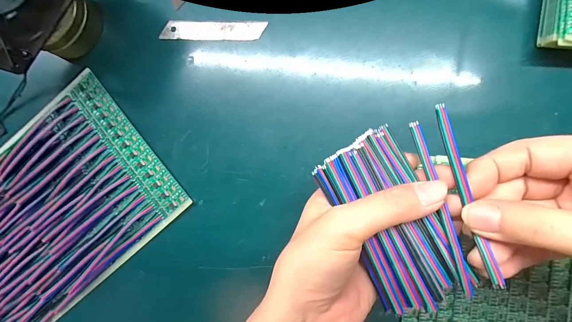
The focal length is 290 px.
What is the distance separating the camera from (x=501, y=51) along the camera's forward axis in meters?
0.237

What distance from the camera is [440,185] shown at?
6.25 inches

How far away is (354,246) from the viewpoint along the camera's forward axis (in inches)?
6.03

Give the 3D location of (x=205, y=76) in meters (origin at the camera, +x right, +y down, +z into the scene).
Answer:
(-0.074, -0.077, 0.261)

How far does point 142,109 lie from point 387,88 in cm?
22.3

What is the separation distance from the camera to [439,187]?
0.519ft

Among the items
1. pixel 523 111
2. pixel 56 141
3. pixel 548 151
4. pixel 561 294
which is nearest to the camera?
pixel 548 151

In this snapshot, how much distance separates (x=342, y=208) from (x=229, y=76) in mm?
166

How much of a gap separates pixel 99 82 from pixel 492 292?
1.247ft

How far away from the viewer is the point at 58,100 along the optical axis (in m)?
0.266

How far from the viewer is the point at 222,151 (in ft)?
0.848

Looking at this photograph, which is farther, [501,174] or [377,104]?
[377,104]

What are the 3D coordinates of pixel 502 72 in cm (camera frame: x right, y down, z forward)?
(18.1, -7.4, 23.8)

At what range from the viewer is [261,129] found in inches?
10.02

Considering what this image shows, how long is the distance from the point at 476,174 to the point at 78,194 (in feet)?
1.027

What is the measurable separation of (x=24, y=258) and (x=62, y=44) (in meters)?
0.194

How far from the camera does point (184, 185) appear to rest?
258mm

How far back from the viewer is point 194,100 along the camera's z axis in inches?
10.27

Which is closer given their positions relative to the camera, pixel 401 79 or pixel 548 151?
pixel 548 151

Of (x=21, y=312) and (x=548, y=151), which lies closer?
(x=548, y=151)

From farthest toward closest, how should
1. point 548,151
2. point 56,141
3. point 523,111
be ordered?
1. point 56,141
2. point 523,111
3. point 548,151

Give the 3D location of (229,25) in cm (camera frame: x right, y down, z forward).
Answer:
(-5.2, -12.3, 25.9)

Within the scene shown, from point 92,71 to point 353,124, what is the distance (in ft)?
0.812
